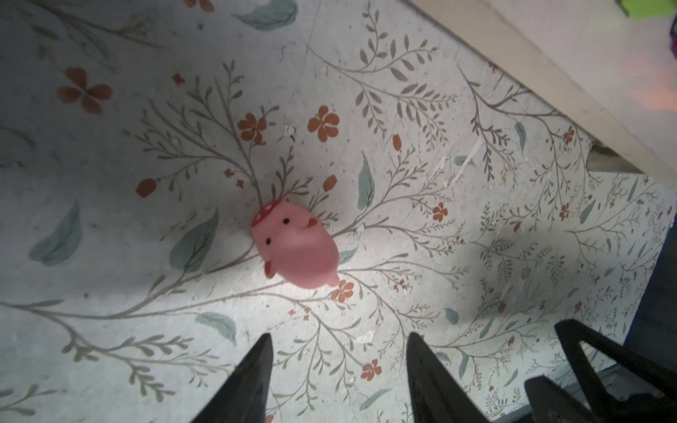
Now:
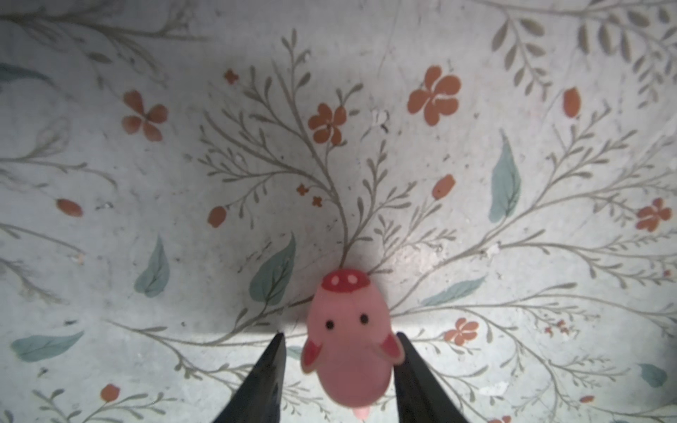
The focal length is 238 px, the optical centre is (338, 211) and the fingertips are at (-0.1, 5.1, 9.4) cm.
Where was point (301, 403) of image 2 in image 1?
[209, 373]
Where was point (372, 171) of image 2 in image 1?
[283, 166]
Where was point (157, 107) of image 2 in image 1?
[101, 86]
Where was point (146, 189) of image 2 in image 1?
[71, 154]
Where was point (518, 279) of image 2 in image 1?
[376, 250]
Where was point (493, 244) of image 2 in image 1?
[360, 224]
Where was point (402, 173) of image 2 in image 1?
[303, 170]
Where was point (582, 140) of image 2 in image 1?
[403, 164]
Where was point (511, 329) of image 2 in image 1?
[374, 287]
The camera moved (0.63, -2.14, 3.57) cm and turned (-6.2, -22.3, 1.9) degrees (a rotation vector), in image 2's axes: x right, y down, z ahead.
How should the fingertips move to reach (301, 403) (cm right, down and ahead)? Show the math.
Same point in image 1: (209, 373)
Lens distortion: small
With the camera's turn undone = (209, 373) rotated by (6.2, 22.3, -1.9) degrees = (320, 325)
Disparity in y = 325 − 403 = -78 px
Pixels from centre = 325 − 211 = 114 px
Depth = (focal length × move down − pixels from centre × move ahead) / disparity = (238 × (-2.14) − 114 × 3.57) / (-78) = (-509.32 − 406.98) / (-78) = -916.3 / (-78) = 11.7 cm
Right of the camera ≈ -1.8 cm
Down from the camera ≈ 8.9 cm
From the fingertips = (right, down, depth) − fingertips = (-1.8, 8.9, 11.7) − (-0.1, 5.1, 9.4) = (-1.7, 3.8, 2.3) cm
Is that point where the fingertips would close? no
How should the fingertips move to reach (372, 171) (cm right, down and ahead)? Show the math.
Same point in image 1: (283, 166)
Lens distortion: small
With the camera's turn undone = (283, 166) rotated by (6.2, 22.3, -1.9) degrees = (375, 140)
Disparity in y = 140 − 171 = -31 px
Pixels from centre = 140 − 211 = -71 px
Depth = (focal length × move down − pixels from centre × move ahead) / disparity = (238 × (-2.14) − (-71) × 3.57) / (-31) = (-509.32 − (-253.47)) / (-31) = -255.85 / (-31) = 8.3 cm
Right of the camera = (x − centre x) × depth / focal length = (372 − 338) × 8.3 / 238 = 1.2 cm
Down from the camera = (y − centre y) × depth / focal length = (171 − 211) × 8.3 / 238 = -1.4 cm
From the fingertips = (right, down, depth) − fingertips = (1.2, -1.4, 8.3) − (-0.1, 5.1, 9.4) = (1.3, -6.5, -1.1) cm
Is that point where the fingertips would close? no
